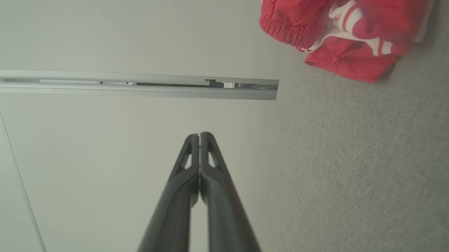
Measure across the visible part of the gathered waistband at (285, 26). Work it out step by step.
True size ≈ 5.9 cm
Opposite edges: (261, 16), (315, 40)
Size in pixels = √((315 − 261)² + (40 − 16)²) = 59 px
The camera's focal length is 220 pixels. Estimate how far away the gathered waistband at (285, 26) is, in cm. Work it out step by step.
Distance from the camera = focal length × true size ÷ size in pixels = 220 × 5.9 ÷ 59 = 22.0 cm
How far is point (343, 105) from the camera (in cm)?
21.1
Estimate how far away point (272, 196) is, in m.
0.413
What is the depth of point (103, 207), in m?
0.855
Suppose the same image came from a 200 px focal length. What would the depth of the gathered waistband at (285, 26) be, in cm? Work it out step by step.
Distance from the camera = focal length × true size ÷ size in pixels = 200 × 5.9 ÷ 59 = 20.0 cm
